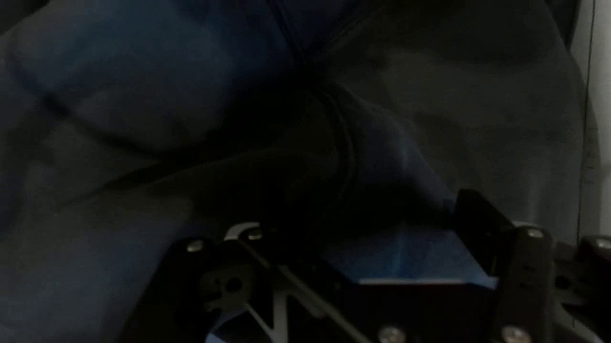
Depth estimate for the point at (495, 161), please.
About 20.6 cm.

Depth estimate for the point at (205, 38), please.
About 17.8 cm.

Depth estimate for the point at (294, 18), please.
About 19.7 cm.

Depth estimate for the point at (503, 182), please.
About 20.1 cm.

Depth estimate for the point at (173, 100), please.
About 18.2 cm.

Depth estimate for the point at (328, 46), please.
About 21.8 cm.

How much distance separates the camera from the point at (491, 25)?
About 21.5 cm.

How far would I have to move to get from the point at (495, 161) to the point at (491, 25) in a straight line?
About 8.4 cm.

